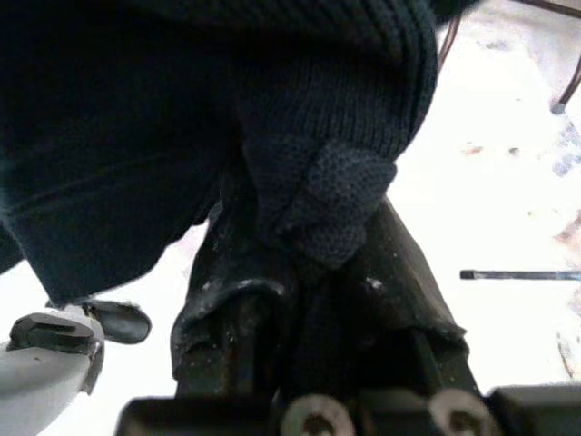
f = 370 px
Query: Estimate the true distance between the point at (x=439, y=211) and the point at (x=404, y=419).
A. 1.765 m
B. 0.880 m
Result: B. 0.880 m
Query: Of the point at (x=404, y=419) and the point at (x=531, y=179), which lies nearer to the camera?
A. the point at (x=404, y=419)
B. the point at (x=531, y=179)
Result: A. the point at (x=404, y=419)
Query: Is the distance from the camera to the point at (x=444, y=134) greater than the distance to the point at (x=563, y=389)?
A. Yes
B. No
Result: A. Yes
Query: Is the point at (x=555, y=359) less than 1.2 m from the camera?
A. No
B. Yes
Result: B. Yes
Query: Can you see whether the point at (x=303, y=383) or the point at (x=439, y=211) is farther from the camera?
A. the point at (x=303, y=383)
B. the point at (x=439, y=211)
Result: B. the point at (x=439, y=211)
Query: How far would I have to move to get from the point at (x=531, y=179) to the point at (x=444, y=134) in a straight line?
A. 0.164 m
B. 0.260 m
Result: B. 0.260 m
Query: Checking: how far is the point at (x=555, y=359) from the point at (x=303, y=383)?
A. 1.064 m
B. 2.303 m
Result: A. 1.064 m
